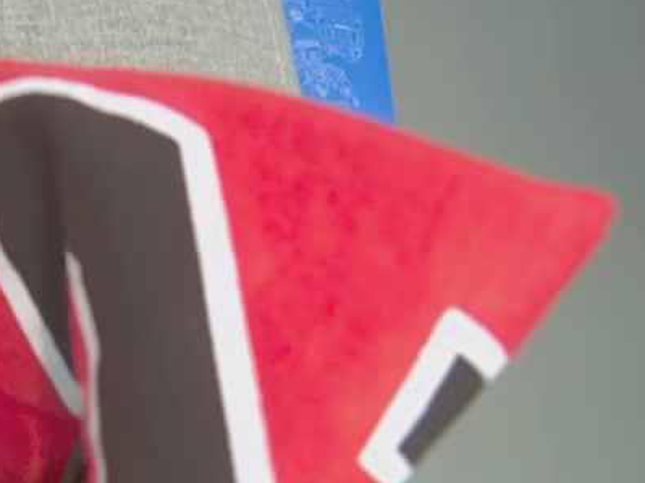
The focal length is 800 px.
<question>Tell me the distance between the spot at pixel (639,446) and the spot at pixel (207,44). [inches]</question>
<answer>40.3 in</answer>
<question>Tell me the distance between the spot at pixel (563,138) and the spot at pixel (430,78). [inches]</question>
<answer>10.4 in</answer>
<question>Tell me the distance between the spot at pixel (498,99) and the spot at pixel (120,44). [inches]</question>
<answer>36.6 in</answer>
